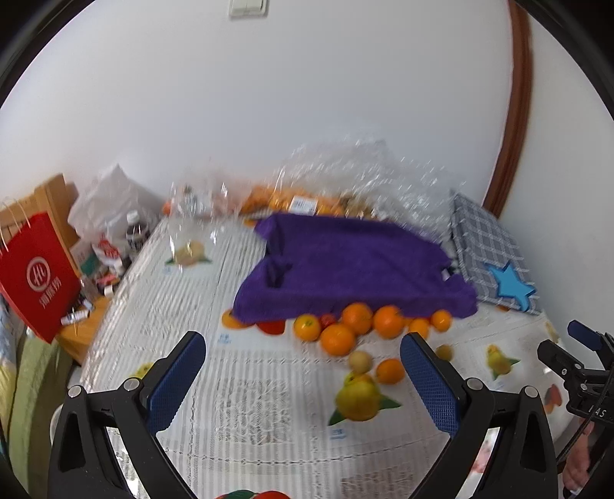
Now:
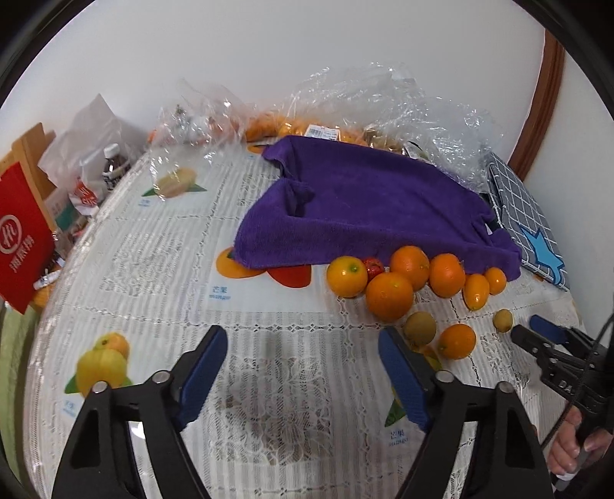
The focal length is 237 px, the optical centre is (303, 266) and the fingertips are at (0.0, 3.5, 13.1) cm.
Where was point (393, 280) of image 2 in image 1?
[337, 329]
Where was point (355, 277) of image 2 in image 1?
[311, 329]
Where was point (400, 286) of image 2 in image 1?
[342, 334]
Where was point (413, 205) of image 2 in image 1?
[374, 264]
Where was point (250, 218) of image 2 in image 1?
[243, 288]
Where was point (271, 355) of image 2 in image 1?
[256, 377]
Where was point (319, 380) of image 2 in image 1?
[285, 393]
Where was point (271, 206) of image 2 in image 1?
[257, 280]
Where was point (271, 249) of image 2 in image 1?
[258, 309]
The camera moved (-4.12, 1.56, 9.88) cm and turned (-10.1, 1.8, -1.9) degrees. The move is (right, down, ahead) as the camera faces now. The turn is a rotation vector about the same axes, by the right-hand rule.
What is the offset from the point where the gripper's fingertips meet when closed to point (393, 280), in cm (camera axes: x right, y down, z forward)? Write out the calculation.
In image 1: (337, 329)
Lens distortion: small
With the camera's turn undone = (337, 329) rotated by (10.1, -1.8, 1.9) degrees = (327, 287)
Shift in x = 327 − 393 = -66 px
Pixels from centre = 327 − 303 = 24 px
Depth = (focal length × move right − pixels from centre × move ahead) ÷ shift = (237 × (-4.12) − 24 × 9.88) ÷ (-66) = (-976.44 − 237.12) ÷ (-66) = -1213.56 ÷ (-66) = 18.4 cm
Right of the camera ≈ 7.3 cm
Down from the camera ≈ 1.1 cm
Offset = (right, down, depth) − fingertips = (7.3, 1.1, 18.4) − (0.0, 3.5, 13.1) = (7.3, -2.4, 5.3) cm
Would the fingertips close on that exact spot? no
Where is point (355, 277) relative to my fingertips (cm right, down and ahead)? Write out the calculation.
In image 1: (311, 329)
Lens distortion: small
With the camera's turn undone = (311, 329) rotated by (10.1, -1.8, 1.9) degrees = (302, 286)
Shift in x = 302 − 355 = -53 px
Pixels from centre = 302 − 303 = -1 px
Depth = (focal length × move right − pixels from centre × move ahead) ÷ shift = (237 × (-4.12) − (-1) × 9.88) ÷ (-53) = (-976.44 − (-9.88)) ÷ (-53) = -966.56 ÷ (-53) = 18.2 cm
Right of the camera = (x − centre x) × depth ÷ focal length = (355 − 303) × 18.2 ÷ 237 = 4.0 cm
Down from the camera = (y − centre y) × depth ÷ focal length = (277 − 266) × 18.2 ÷ 237 = 0.8 cm
Offset = (right, down, depth) − fingertips = (4.0, 0.8, 18.2) − (0.0, 3.5, 13.1) = (4.0, -2.7, 5.1) cm
Would the fingertips close on that exact spot? no
